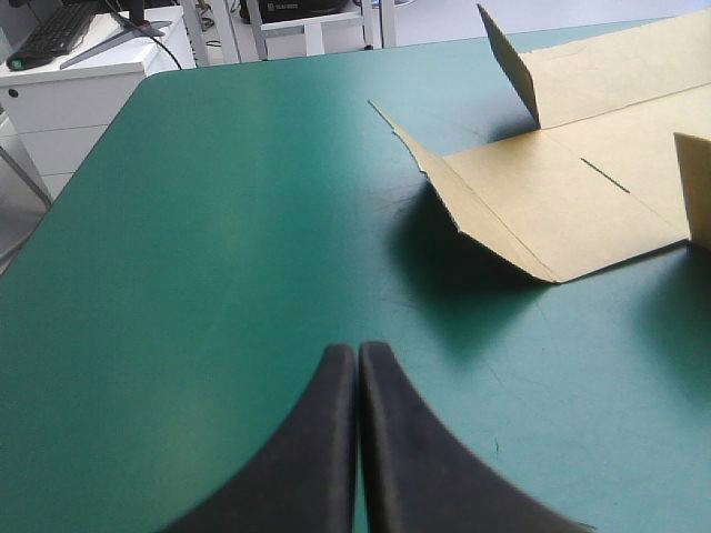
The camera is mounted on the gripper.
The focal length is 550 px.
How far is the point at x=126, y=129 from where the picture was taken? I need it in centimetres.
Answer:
Roughly 63.6 cm.
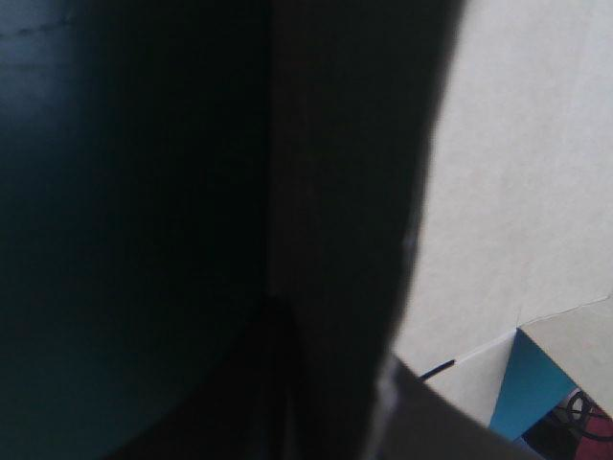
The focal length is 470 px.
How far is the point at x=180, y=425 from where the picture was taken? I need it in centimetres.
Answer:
Roughly 6.6 cm.
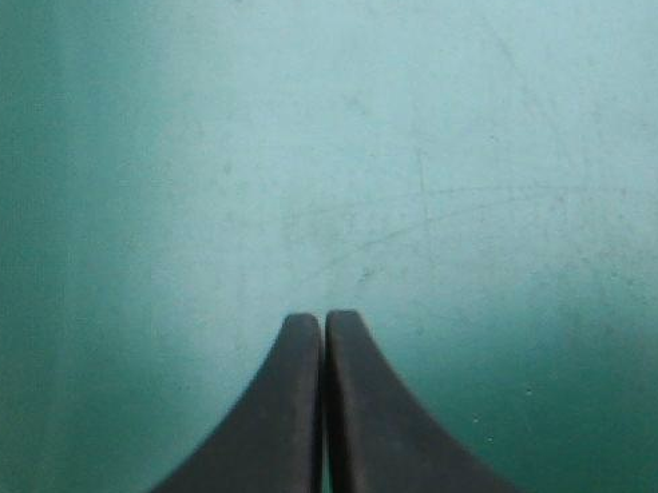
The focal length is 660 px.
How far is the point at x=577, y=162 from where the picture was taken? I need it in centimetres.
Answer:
Roughly 34.7 cm.
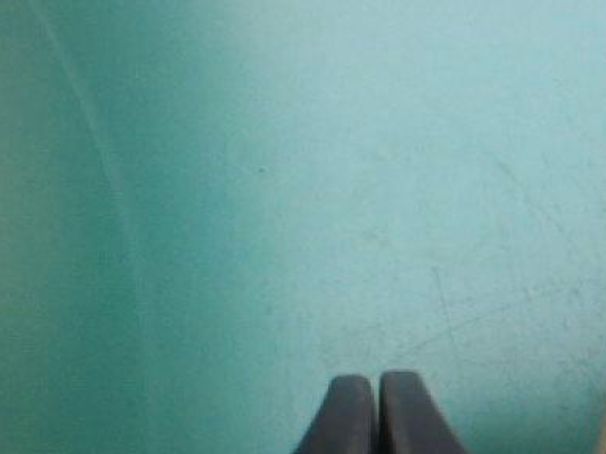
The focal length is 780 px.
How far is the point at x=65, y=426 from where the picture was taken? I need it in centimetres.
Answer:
Roughly 38.4 cm.
